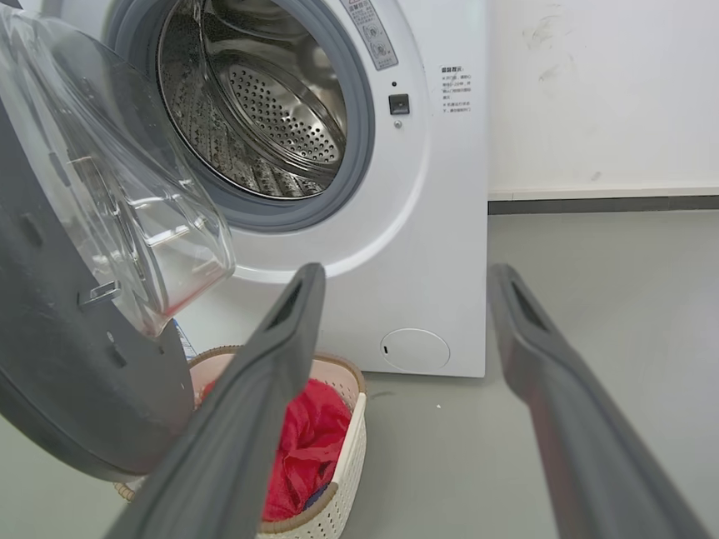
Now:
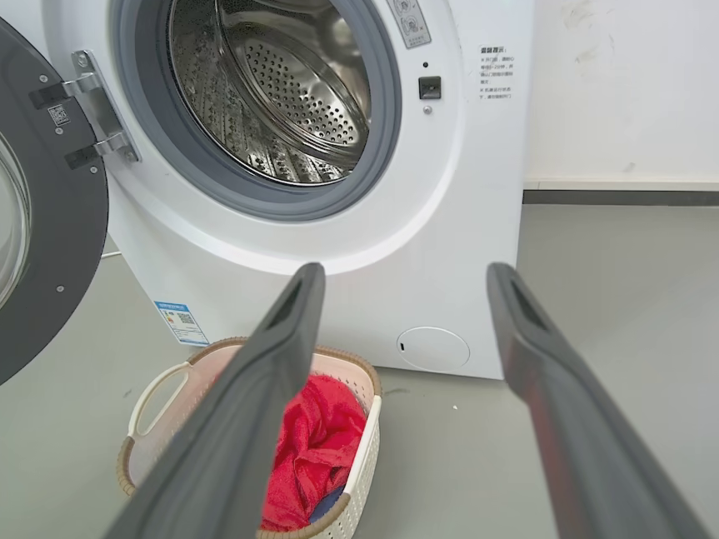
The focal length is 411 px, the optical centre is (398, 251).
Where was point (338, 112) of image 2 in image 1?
[319, 131]
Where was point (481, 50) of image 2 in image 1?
[442, 70]
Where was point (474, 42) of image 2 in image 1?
[435, 63]
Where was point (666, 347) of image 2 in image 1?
[635, 341]
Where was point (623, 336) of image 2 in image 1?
[595, 333]
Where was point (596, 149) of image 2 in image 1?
[563, 160]
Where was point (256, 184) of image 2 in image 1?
[242, 199]
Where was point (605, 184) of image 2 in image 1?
[574, 193]
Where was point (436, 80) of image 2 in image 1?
[404, 97]
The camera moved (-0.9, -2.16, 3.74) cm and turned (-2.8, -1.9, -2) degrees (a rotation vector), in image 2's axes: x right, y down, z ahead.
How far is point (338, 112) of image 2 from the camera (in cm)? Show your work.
In image 1: (319, 131)
Lens distortion: small
With the camera's turn undone = (319, 131) rotated by (2.8, 1.9, 2) degrees = (337, 107)
Shift in y = 107 - 112 = -5 px, too small to triangulate
Depth ≈ 83.8 cm
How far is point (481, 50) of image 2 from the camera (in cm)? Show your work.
In image 1: (442, 70)
Lens distortion: small
With the camera's turn undone = (442, 70) rotated by (2.8, 1.9, 2) degrees = (464, 47)
Shift in x = 464 - 481 = -17 px
Pixels from centre = 464 - 398 = 66 px
Depth = (focal length × move right - pixels from centre × move ahead) / shift = (411 × (-0.9) - 66 × 3.74) / (-17) = (-369.9 - 246.84) / (-17) = -616.74 / (-17) = 36.3 cm
